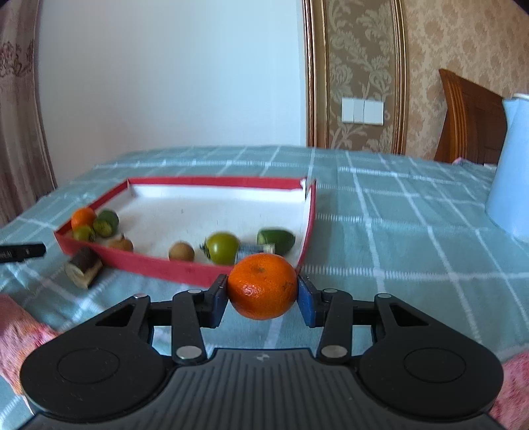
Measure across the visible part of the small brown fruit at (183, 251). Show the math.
Actual size ≈ 2.6 cm
Opposite edges: (168, 250), (195, 252)
Size in pixels = √((195 - 168)² + (252 - 250)²) = 27 px
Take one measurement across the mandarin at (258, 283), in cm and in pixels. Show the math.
Actual size ≈ 3.4 cm
Opposite edges: (227, 284), (297, 283)
Size in pixels = √((297 - 227)² + (284 - 283)²) = 70 px
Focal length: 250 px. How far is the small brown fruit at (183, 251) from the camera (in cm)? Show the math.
Distance = focal length × actual size / size in pixels = 250 × 2.6 / 27 = 24.1 cm
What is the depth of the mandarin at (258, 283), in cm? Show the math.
Distance = focal length × actual size / size in pixels = 250 × 3.4 / 70 = 12.1 cm
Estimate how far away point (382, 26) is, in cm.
62.8
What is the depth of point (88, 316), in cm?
17.6
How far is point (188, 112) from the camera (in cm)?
85.5
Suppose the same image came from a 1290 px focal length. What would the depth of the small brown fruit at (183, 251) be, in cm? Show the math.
Distance = focal length × actual size / size in pixels = 1290 × 2.6 / 27 = 124.2 cm
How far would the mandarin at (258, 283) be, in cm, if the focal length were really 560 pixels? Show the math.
Distance = focal length × actual size / size in pixels = 560 × 3.4 / 70 = 27.2 cm
